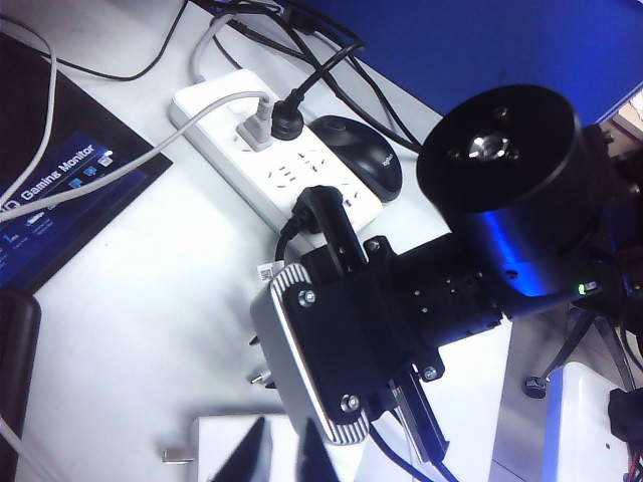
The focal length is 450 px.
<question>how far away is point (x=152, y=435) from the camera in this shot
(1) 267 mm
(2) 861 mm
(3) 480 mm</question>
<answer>1</answer>
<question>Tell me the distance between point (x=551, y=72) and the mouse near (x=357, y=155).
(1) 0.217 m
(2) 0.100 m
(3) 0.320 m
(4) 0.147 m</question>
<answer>3</answer>
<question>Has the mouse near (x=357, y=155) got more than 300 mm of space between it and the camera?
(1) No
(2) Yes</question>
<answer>2</answer>
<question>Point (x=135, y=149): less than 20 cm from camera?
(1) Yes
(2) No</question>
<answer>2</answer>
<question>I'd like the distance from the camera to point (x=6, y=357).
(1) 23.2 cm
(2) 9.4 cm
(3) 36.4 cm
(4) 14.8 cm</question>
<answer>1</answer>
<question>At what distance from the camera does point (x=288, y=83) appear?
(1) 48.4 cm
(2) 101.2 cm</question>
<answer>1</answer>
